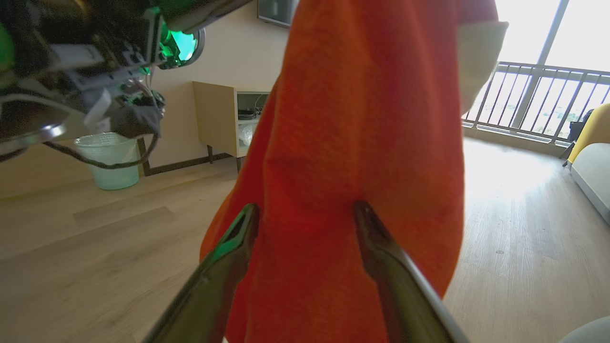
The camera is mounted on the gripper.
please estimate depth for the spot at pixel (213,209)
107 cm.
Work out how far the spot at pixel (271,14) is from the low cabinet at (224,115).
78 cm.
does the low cabinet at (224,115) sit further than 60 cm away from the lens
(yes/no)
Yes.
From this vantage point, how far off is the spot at pixel (533,167)?
207 cm.
Would you say the spot at pixel (516,259) or the spot at pixel (184,119) is farther from the camera?
The spot at pixel (184,119).
Estimate how far the spot at pixel (184,119) lies from the spot at pixel (152,171) in the physical scene.
35 cm.
From where this photo was taken, how far away is the spot at pixel (112,325)?
56 cm.
230 cm — is the spot at pixel (152,171) closer than that to the camera? (yes/no)
Yes.
